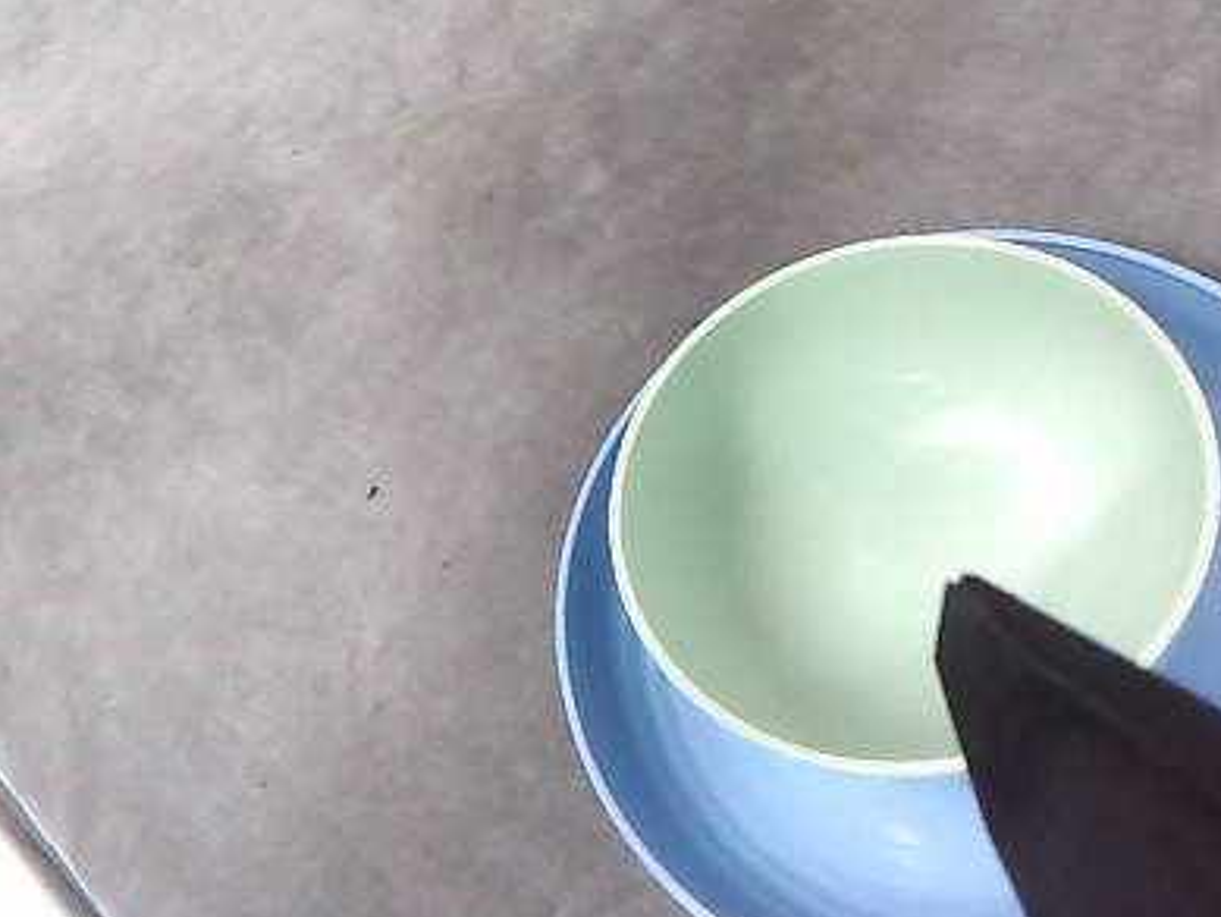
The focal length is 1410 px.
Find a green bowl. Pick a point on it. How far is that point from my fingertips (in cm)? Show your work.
Where the fingertips would meet: pixel (428, 625), depth ≈ 12.3 cm
Green bowl: pixel (918, 412), depth ≈ 37.1 cm
Forward = object depth - fingertip depth = 37.1 - 12.3 = 24.8 cm
Right of the fingertips ≈ 13.0 cm
Down from the fingertips ≈ 0.4 cm
Straight-line distance = √(forward² + right² + down²) = √(24.8² + 13.0² + 0.4²) = 28.0 cm
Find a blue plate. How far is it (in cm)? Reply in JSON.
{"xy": [849, 884], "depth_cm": 33.2}
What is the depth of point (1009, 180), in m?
0.42
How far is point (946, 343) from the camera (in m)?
0.36
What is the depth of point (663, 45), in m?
0.52
